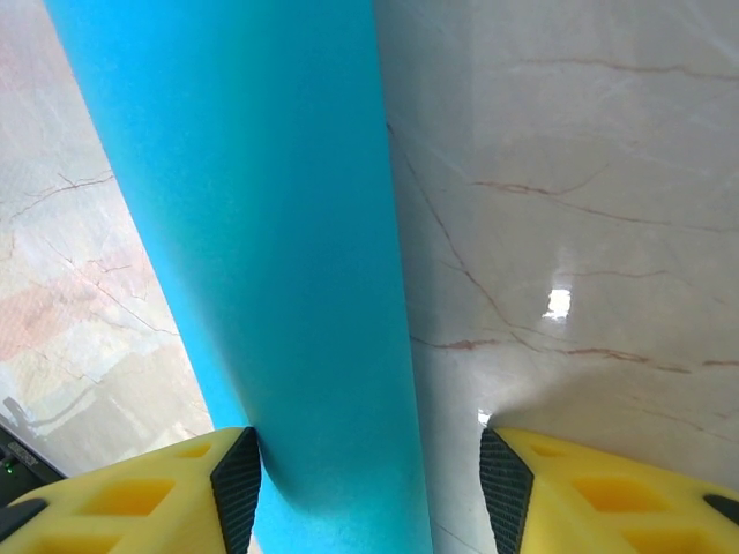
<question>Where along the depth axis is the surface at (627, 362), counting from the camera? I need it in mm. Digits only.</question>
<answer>69</answer>
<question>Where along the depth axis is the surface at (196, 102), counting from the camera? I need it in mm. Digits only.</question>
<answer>67</answer>
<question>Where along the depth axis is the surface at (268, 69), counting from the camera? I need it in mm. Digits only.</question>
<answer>63</answer>
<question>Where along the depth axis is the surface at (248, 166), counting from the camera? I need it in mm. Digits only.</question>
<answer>69</answer>
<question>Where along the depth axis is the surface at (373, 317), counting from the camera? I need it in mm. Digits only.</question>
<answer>81</answer>
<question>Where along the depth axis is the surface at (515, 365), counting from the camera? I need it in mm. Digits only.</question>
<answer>80</answer>
